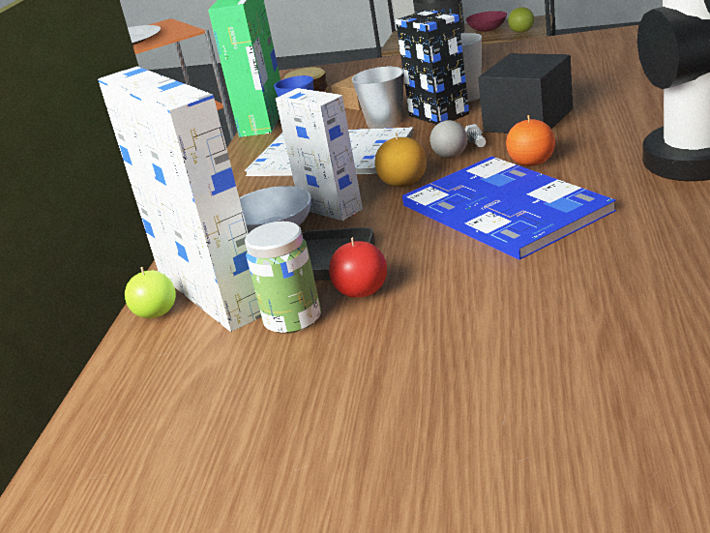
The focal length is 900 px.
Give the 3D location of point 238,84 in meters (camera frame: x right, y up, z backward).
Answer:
(-0.203, 0.317, -1.568)

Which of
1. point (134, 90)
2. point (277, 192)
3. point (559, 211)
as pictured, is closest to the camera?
point (134, 90)

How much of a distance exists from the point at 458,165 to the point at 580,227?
0.928ft

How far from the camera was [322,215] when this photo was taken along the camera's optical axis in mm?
1269

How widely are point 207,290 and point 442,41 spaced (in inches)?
25.17

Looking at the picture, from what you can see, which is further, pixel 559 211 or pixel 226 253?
pixel 559 211

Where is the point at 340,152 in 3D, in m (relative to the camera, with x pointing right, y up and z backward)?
(-0.019, 0.153, -1.209)

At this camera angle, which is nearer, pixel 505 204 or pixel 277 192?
pixel 505 204

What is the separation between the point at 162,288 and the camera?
1069 millimetres

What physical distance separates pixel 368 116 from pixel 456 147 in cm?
23.9

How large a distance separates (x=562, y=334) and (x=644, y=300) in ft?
0.341

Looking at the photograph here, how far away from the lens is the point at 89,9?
179.1cm

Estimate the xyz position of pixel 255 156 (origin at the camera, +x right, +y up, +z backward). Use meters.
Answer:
(-0.168, 0.186, -1.521)

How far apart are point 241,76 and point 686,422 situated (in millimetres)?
1031

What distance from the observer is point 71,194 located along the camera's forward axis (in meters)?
1.657

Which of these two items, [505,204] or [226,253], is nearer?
[226,253]

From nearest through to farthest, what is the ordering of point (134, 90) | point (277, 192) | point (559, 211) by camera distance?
point (134, 90) → point (559, 211) → point (277, 192)

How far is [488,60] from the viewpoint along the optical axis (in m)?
1.769

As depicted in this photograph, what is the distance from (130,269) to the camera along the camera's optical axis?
1874 mm

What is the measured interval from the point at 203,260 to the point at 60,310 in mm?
676

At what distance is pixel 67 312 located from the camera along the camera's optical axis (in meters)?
1.608

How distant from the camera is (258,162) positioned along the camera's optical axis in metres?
1.464

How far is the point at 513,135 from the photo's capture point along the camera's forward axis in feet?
4.183
